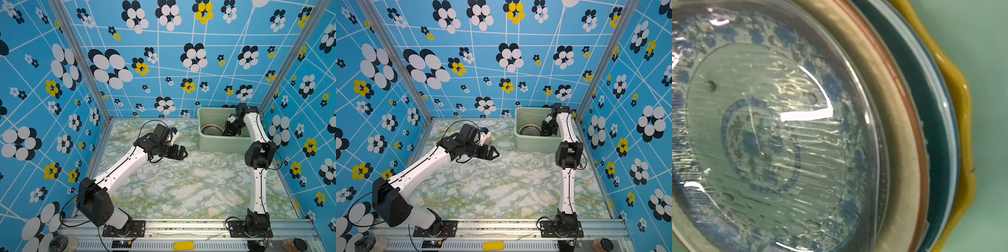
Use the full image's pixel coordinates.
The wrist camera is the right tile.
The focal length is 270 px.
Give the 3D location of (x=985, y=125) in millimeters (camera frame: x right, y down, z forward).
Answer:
(76, 0, 140)

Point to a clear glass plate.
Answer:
(674, 22)

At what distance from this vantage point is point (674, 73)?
13.2 cm

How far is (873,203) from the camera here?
0.106 metres

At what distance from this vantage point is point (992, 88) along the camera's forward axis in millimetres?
135

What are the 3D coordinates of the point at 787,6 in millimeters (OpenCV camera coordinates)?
(-18, -38, 94)

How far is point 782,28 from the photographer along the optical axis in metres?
0.101

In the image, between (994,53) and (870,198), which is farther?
(994,53)

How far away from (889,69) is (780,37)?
0.148 feet

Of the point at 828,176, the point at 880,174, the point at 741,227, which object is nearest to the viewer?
the point at 880,174

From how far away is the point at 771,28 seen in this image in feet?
0.339

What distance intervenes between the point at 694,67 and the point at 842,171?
84 millimetres

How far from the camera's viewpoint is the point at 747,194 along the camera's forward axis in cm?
14.5

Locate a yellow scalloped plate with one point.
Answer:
(964, 113)

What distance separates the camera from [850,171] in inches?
4.37

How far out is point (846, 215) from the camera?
120mm

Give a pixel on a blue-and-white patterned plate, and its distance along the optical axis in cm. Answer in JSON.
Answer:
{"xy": [827, 80], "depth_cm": 10.1}

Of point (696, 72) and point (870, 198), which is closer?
point (870, 198)

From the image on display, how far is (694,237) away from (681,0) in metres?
0.123
